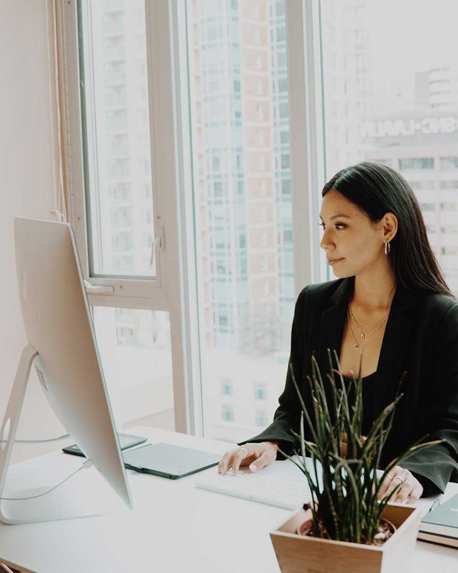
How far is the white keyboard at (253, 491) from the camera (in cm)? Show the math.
Opposite edges: (201, 478), (308, 502)
True size ~ 22.5 cm
Size in the image = sqrt((308 - 201)**2 + (502 - 478)**2) = 110 px
Focal length ~ 750 px
Distance = focal length * true size / size in the image = 750 * 22.5 / 110 = 153.4 cm
